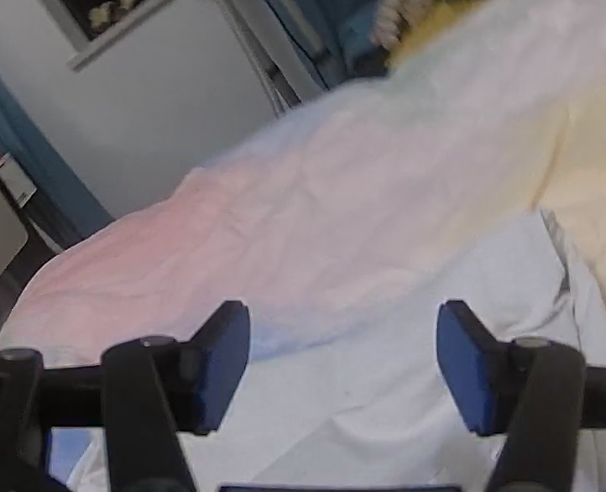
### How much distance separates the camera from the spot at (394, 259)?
43.3 centimeters

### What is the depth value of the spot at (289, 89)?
157.2 centimeters

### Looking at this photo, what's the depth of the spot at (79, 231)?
205.7 centimeters

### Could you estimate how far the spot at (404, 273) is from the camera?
41.2 centimeters

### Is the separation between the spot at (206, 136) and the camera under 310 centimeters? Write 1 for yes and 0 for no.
1

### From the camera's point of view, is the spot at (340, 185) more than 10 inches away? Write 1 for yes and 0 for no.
1

